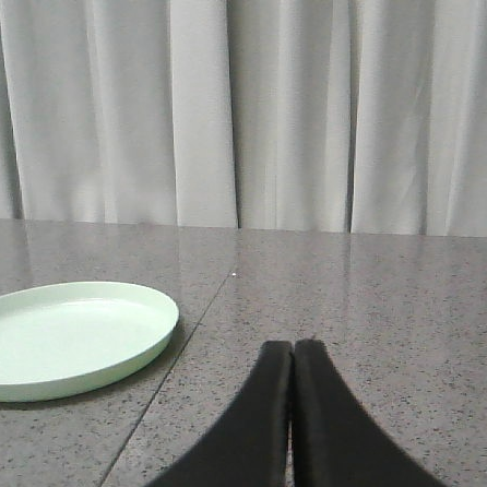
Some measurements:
**At which pixel can you see a plate, and how far away, in millimetres? Answer 'none' if you can't see it.**
56,340, 444 millimeters

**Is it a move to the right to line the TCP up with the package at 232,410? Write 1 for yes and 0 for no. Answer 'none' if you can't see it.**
none

